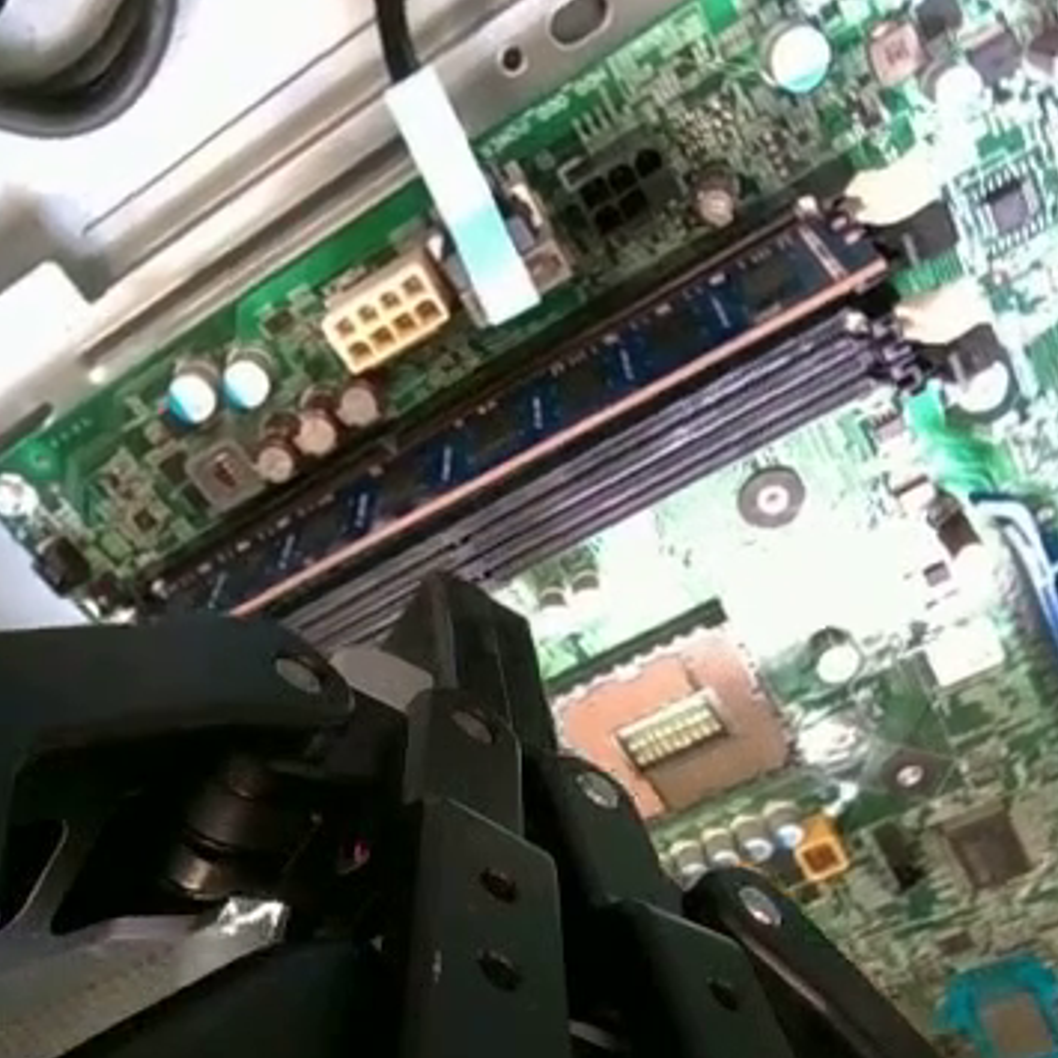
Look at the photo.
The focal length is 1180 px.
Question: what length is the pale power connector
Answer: 2.0 cm

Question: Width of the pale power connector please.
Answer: 1.4 cm

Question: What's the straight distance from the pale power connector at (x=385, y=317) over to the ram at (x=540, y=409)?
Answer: 2.9 cm

